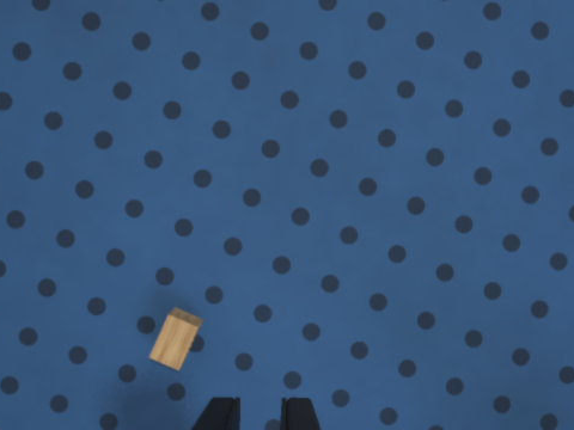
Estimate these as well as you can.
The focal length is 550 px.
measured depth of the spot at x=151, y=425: 363 millimetres
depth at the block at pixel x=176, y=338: 339 millimetres
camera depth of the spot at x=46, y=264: 359 millimetres
